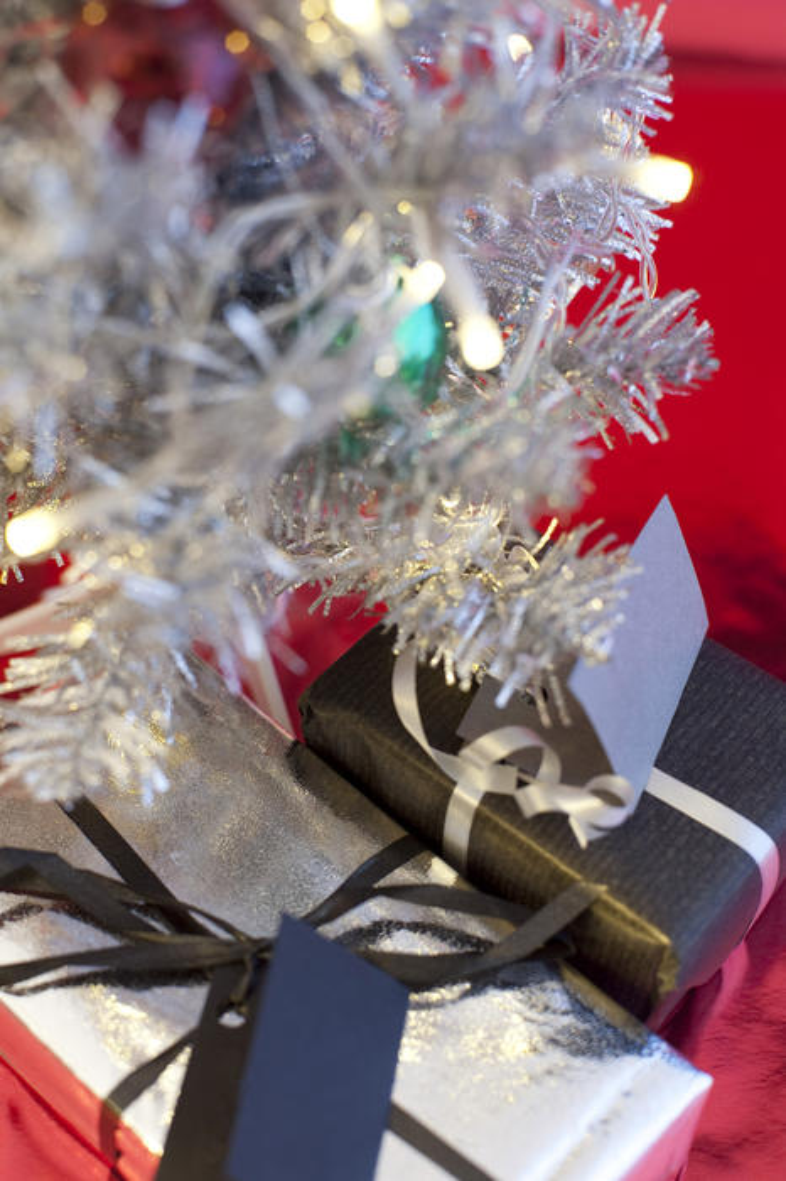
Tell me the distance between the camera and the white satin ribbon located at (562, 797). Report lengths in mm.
Depth: 598 mm.
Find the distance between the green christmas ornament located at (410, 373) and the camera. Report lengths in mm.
Depth: 521 mm.
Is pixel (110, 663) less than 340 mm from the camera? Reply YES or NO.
NO
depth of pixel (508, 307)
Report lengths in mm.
It's roughly 616 mm from the lens.
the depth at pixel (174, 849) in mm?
Roughly 638 mm from the viewpoint.
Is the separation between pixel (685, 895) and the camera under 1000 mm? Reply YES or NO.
YES
